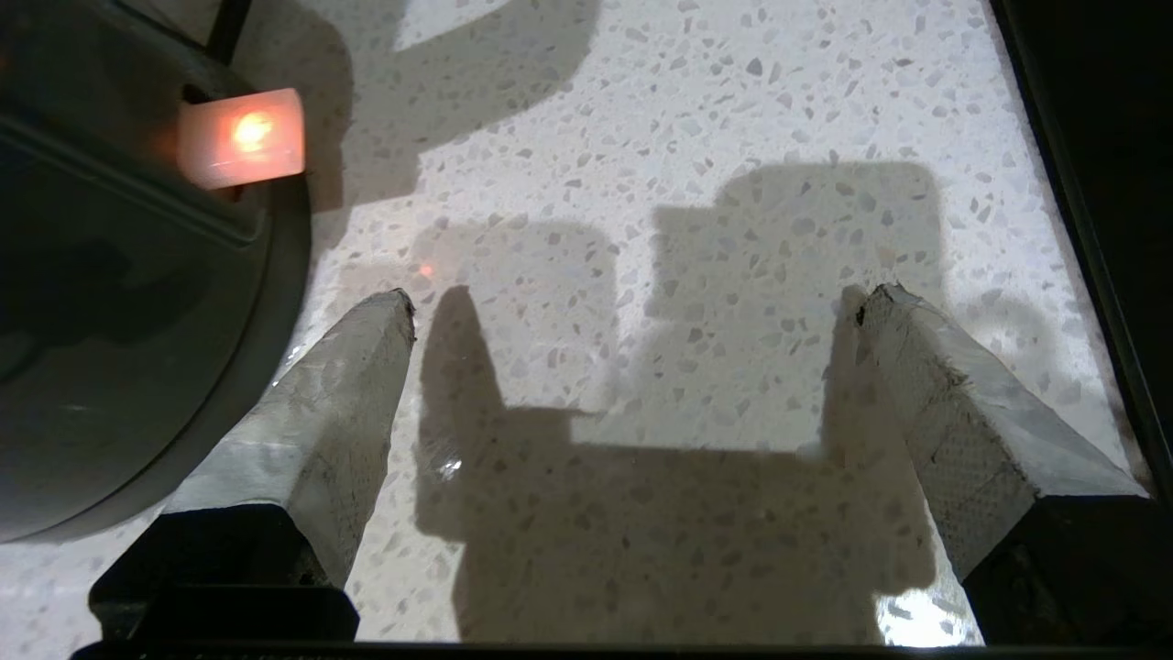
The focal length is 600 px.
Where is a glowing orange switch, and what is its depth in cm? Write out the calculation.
Location: (240, 137)
Edges: (177, 149), (304, 131)
Span in the image = √((304 - 177)² + (149 - 131)²) = 128 px
Actual span ≈ 2.5 cm
Distance = focal length · actual span / span in the image = 600 · 2.5 / 128 = 11.7 cm
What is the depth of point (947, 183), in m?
0.14
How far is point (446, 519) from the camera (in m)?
0.14
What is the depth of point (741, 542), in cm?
13.0
